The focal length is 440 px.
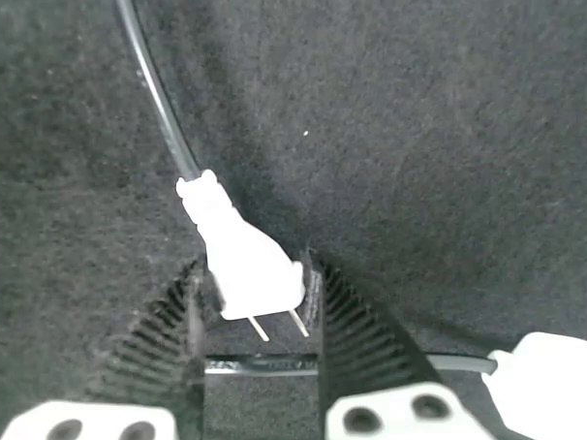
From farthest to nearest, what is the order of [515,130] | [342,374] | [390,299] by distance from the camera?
[390,299] → [515,130] → [342,374]

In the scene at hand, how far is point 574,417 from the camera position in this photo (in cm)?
15.7

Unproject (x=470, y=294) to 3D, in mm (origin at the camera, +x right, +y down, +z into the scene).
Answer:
(53, 22, 133)

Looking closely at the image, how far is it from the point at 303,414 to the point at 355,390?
0.258ft

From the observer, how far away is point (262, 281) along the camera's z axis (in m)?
0.12

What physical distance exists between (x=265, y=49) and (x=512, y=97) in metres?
0.06

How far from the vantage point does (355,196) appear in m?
0.12

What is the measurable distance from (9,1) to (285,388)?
0.13 metres

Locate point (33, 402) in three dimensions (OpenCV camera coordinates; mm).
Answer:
(-91, 64, 154)

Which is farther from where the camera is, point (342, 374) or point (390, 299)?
point (390, 299)

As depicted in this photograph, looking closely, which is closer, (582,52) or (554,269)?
(582,52)

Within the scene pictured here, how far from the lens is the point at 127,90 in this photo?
10.7cm

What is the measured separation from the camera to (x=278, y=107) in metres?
0.11

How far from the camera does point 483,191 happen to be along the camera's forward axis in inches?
4.67

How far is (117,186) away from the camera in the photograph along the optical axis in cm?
11.8

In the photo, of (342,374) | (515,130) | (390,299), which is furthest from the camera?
(390,299)

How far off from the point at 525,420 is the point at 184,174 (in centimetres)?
14.5

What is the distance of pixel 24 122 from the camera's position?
0.364 feet

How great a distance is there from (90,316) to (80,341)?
0.01m

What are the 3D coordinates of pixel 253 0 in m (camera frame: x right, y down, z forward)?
(-0.009, -0.050, 0.098)

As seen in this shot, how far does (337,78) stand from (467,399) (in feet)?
0.39

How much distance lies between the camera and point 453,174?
117 millimetres
